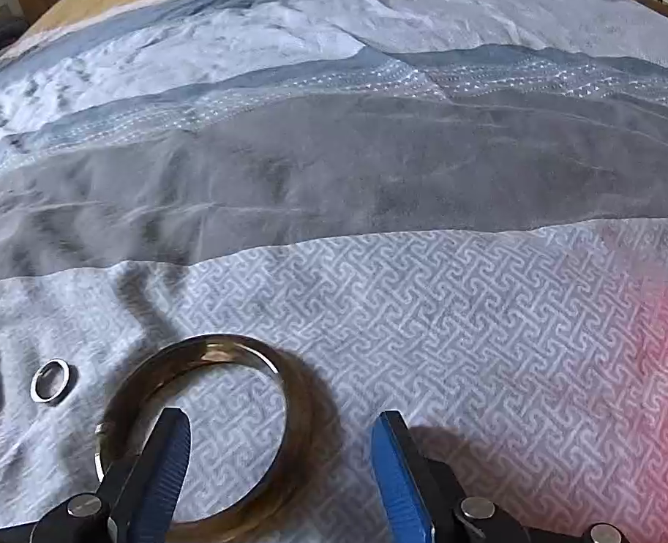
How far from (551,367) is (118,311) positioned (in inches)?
6.63

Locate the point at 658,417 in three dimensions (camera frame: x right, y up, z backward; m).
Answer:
(0.106, -0.043, -0.112)

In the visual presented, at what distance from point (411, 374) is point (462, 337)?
0.02m

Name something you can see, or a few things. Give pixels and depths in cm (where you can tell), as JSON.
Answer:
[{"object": "striped bedspread", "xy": [344, 157], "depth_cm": 23.2}, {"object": "brown bangle", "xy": [213, 439]}]

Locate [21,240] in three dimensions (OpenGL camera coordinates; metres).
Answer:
(-0.185, 0.022, -0.223)

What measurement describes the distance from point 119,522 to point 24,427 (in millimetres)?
118

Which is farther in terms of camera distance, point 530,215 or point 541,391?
point 530,215

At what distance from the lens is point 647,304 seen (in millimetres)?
141

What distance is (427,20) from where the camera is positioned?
1.413 feet

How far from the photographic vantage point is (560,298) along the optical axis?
148 millimetres

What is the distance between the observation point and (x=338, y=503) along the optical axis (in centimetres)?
11.2

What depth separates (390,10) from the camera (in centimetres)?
47.7

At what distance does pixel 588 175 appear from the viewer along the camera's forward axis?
19.7 cm

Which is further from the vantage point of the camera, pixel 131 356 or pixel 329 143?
pixel 329 143

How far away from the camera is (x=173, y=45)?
0.51 meters

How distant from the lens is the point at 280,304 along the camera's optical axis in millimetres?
166

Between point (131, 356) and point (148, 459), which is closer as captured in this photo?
point (148, 459)

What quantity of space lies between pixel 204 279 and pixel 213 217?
0.138 feet
